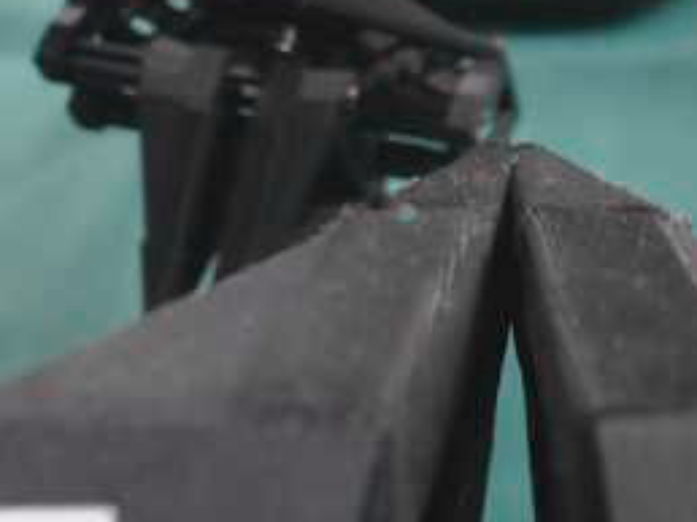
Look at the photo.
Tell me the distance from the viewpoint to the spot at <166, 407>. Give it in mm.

65 mm

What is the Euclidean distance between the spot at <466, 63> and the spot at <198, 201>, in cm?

8.3 cm

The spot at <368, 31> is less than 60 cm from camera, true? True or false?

True

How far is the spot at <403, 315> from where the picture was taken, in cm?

7.8 cm

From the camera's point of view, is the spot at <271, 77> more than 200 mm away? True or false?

True

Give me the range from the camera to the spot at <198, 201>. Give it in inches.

16.2 in

